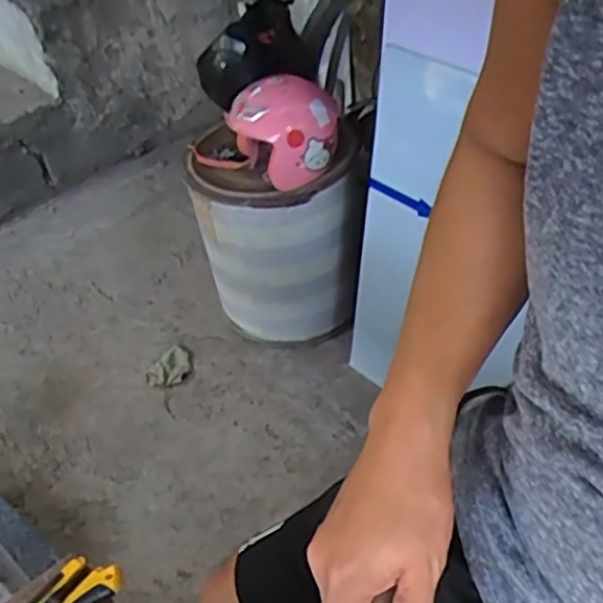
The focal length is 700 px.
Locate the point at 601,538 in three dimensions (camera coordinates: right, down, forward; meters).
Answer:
(0.148, 0.117, 0.332)

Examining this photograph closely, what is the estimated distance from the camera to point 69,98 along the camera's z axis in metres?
2.27

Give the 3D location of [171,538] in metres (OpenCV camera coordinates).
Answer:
(-0.260, 0.478, 1.411)

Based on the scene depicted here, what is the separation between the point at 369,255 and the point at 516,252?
1.04 meters

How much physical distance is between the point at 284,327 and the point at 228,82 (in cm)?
57.3

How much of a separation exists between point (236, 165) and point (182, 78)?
1.00 metres

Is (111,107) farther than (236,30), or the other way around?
(111,107)

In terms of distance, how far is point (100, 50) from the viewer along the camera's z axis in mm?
2268

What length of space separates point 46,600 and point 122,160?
216.6 centimetres

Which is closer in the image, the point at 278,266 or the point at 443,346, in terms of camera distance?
the point at 443,346

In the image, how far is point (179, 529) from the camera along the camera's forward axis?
56.05 inches

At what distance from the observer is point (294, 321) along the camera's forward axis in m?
1.69

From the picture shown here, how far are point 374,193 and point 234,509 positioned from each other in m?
0.71

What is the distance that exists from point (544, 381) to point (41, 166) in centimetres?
217.0

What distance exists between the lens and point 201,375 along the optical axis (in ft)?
5.69

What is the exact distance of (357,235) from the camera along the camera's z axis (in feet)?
5.38

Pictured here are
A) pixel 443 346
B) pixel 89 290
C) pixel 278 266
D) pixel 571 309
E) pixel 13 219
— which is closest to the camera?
pixel 571 309

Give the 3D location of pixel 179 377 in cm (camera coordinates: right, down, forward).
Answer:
(-29.6, 18.6, 173.1)

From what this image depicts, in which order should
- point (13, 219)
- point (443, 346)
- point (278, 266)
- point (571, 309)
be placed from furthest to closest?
point (13, 219) → point (278, 266) → point (443, 346) → point (571, 309)

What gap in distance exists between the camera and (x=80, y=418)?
164.2 centimetres

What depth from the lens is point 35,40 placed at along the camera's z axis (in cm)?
218.8

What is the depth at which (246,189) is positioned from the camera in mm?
1500

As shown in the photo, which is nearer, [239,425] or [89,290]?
[239,425]
